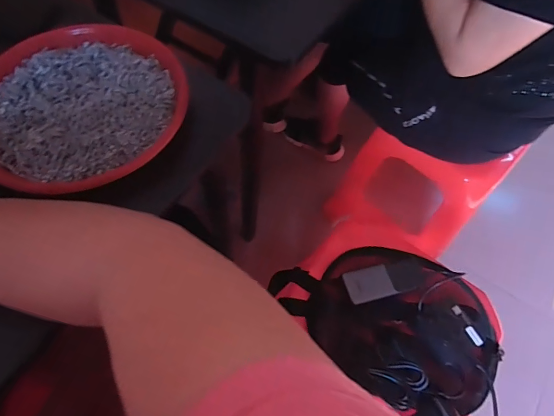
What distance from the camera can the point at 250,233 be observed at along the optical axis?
1.14m

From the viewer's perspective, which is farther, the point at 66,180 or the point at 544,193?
the point at 544,193

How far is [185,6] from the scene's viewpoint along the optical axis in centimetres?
60.0

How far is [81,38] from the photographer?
0.45 m

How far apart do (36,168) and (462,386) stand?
63.0 cm

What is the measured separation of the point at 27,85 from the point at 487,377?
73.4 centimetres

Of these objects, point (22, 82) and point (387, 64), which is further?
point (387, 64)

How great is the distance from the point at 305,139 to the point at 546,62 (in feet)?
2.71

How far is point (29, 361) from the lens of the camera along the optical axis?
31.7 cm

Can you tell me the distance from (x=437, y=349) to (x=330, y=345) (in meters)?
0.16

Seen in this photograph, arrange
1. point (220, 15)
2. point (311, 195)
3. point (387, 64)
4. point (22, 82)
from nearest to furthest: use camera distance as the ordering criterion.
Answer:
point (22, 82) < point (220, 15) < point (387, 64) < point (311, 195)

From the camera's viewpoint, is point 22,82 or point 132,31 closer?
point 22,82

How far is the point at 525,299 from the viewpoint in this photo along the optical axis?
46.99 inches

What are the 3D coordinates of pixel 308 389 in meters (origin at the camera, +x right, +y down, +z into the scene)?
(0.012, 0.068, 0.146)

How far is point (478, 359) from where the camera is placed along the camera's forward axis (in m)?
0.58

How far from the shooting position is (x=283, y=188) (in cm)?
132.2

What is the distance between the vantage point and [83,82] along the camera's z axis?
0.42 metres

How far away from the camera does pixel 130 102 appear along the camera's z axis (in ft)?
1.33

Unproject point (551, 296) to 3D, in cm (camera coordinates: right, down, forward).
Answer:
(81.5, 25.8, 117.0)

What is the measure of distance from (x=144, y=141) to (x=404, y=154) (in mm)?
585

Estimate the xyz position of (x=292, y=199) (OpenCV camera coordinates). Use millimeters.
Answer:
(52, -33, 1321)

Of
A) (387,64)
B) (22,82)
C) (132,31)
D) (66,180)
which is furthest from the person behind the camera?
(387,64)

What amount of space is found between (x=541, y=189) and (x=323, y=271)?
1.17 metres
